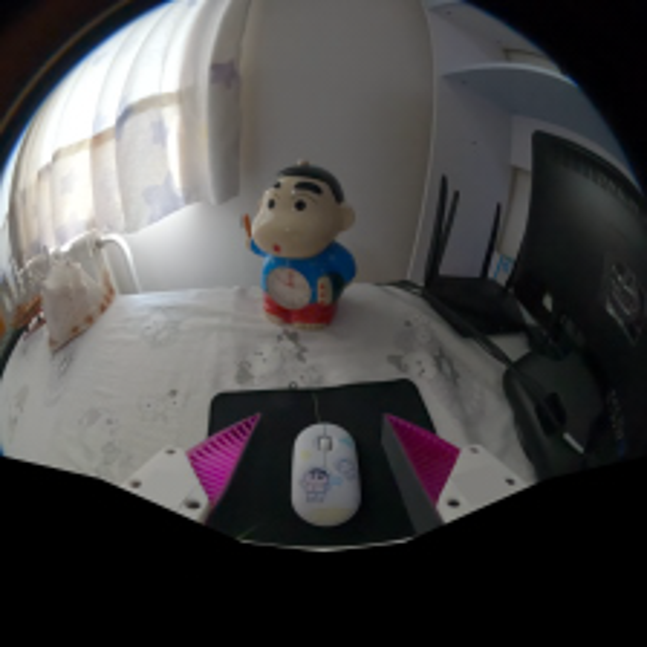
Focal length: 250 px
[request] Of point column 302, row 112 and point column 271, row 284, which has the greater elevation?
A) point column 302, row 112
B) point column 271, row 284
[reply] A
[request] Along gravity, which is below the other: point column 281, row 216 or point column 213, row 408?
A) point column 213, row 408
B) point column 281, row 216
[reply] A
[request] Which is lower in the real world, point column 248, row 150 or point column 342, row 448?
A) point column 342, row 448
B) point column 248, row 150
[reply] A
